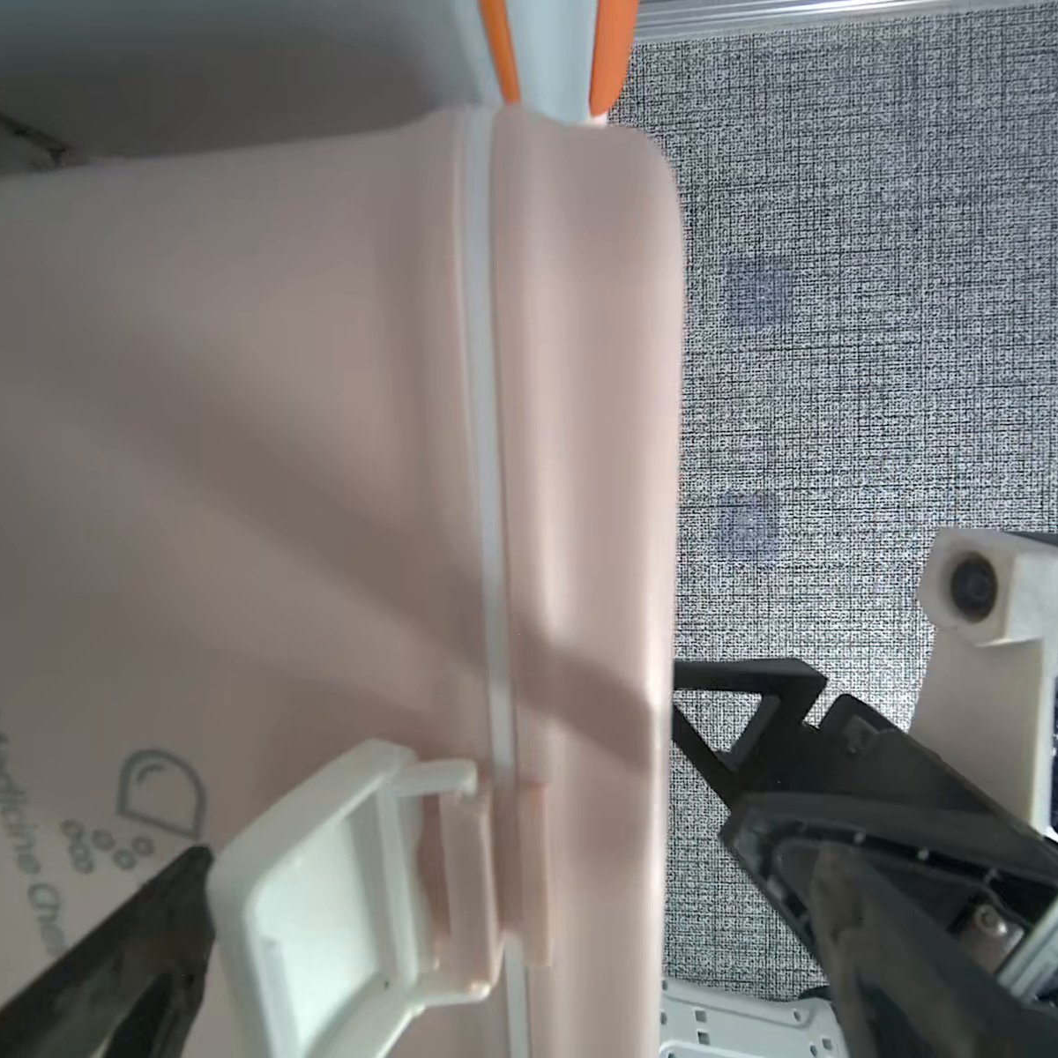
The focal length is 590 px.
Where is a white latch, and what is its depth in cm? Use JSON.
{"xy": [300, 872], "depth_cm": 7.4}
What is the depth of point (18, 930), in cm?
12.0
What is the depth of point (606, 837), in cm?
9.5
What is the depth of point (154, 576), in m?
0.096
